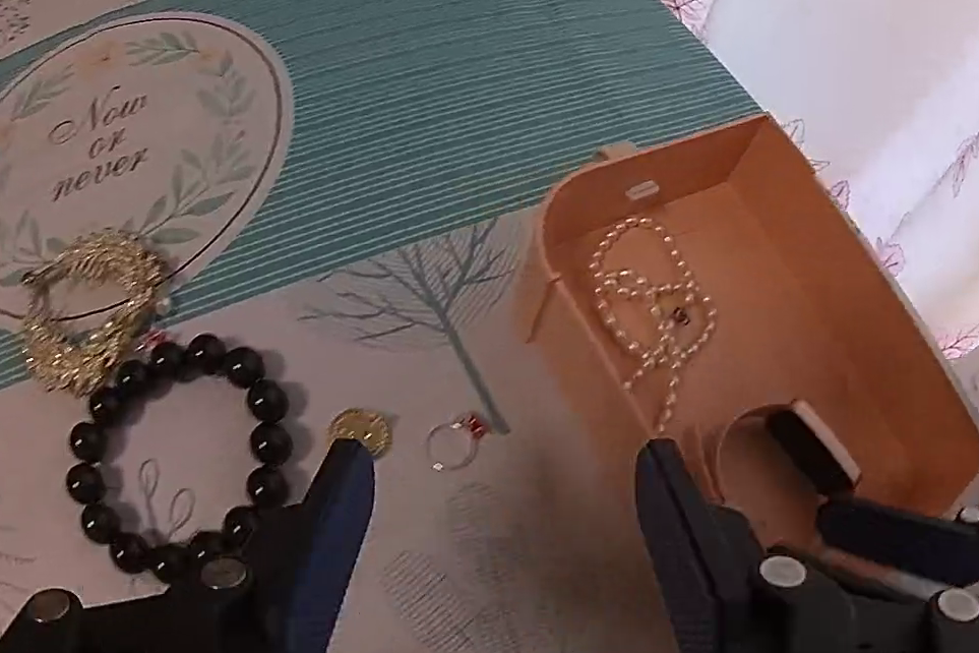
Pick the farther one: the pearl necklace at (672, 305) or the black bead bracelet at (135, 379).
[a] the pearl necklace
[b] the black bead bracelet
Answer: [a] the pearl necklace
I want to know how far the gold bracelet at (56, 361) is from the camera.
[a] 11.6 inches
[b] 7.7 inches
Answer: [b] 7.7 inches
